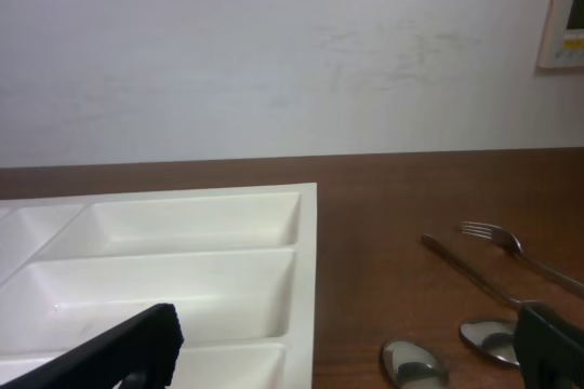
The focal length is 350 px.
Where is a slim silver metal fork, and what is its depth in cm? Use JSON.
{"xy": [481, 230], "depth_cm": 41.2}
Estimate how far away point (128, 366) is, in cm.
7.4
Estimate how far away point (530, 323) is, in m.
0.087
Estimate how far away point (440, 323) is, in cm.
30.1
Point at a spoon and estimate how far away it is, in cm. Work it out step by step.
Location: (416, 371)
Endpoints: (383, 364), (442, 364)
Span in pixels = 442 − 383 = 59 px
Real span ≈ 4.6 cm
Depth = focal length × real span / span in pixels = 350 × 4.6 / 59 = 27.3 cm
